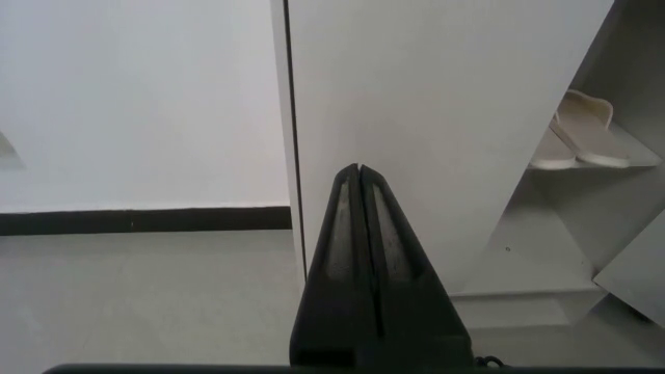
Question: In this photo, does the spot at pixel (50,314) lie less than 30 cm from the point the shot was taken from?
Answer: no

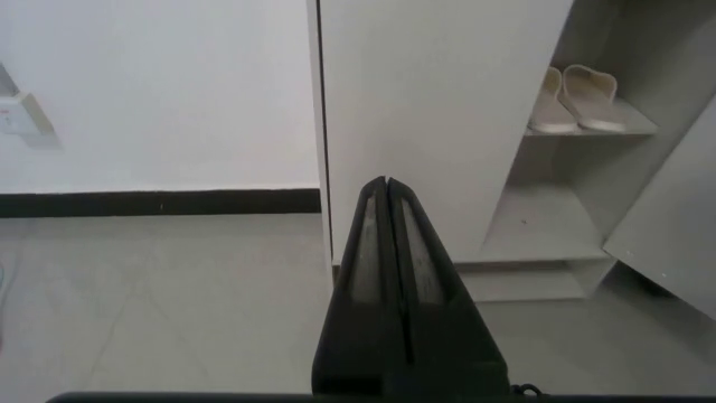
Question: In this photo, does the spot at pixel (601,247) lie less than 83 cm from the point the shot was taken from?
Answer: yes

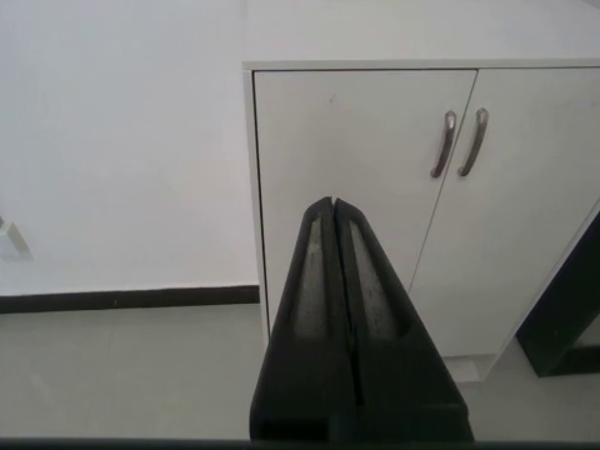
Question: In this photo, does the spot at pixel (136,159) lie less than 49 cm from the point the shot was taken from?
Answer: no

